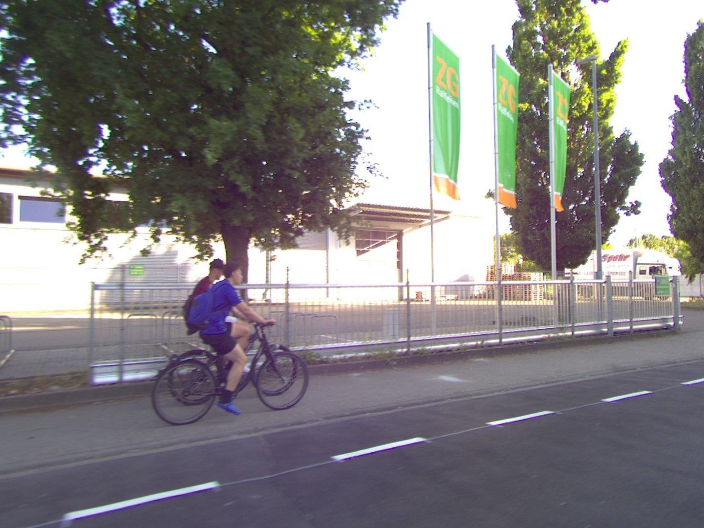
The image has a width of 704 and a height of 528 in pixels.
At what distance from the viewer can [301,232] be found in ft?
30.7

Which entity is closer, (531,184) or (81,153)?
(81,153)

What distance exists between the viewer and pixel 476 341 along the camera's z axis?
10.4 meters

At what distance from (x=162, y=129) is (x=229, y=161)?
128 centimetres

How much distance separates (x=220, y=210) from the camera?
805cm

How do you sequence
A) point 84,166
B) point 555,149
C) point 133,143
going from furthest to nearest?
point 555,149 → point 84,166 → point 133,143

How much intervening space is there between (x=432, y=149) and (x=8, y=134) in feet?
25.5

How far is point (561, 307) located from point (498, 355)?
3369 mm

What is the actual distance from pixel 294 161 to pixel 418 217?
28211 millimetres

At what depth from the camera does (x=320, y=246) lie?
104ft

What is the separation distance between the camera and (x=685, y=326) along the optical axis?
46.4ft

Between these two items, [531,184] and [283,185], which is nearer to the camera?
[283,185]

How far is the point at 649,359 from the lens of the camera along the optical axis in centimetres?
950

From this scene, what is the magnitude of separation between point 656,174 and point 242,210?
2619cm

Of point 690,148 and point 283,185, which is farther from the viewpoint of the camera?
point 690,148

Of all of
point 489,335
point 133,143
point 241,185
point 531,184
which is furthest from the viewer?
point 531,184

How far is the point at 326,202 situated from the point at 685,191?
24050 mm

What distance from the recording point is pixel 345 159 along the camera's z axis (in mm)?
8194

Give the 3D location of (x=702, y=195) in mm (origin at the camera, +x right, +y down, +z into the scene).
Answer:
(17280, -3236, 23279)

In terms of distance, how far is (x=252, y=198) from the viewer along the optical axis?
7.82 metres

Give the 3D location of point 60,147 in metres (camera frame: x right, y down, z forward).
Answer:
(-5.06, -1.94, 8.44)

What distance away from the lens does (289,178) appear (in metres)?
8.16

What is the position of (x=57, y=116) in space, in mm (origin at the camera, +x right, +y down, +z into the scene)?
(-4696, -2263, 7755)
